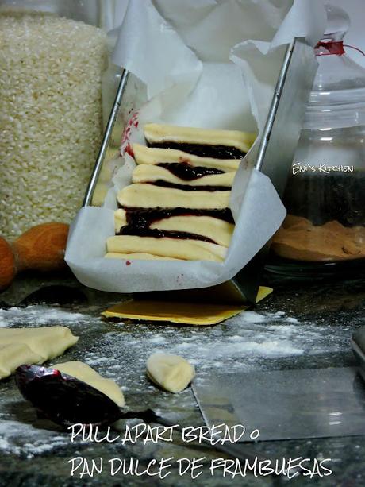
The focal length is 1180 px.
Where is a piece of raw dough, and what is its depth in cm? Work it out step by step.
Pixel: (167, 248)
Opposite edges: (106, 241), (225, 253)
Size in the image = √((225 − 106)² + (253 − 241)²) = 120 px
True size ≈ 9.5 cm
Depth = focal length × true size / size in the image = 1180 × 9.5 / 120 = 93.4 cm
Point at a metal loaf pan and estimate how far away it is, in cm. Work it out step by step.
Pixel: (262, 160)
Opposite edges: (140, 295), (312, 48)
Size in the image = √((312 − 140)² + (295 − 48)²) = 301 px
True size ≈ 24.8 cm
Depth = focal length × true size / size in the image = 1180 × 24.8 / 301 = 97.2 cm
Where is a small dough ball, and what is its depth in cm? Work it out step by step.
Pixel: (93, 380)
Opposite edges: (55, 364), (124, 398)
Size in the image = √((124 − 55)² + (398 − 364)²) = 77 px
True size ≈ 5.1 cm
Depth = focal length × true size / size in the image = 1180 × 5.1 / 77 = 78.2 cm
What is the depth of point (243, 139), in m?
0.980
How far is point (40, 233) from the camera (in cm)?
103.9
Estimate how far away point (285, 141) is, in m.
0.973
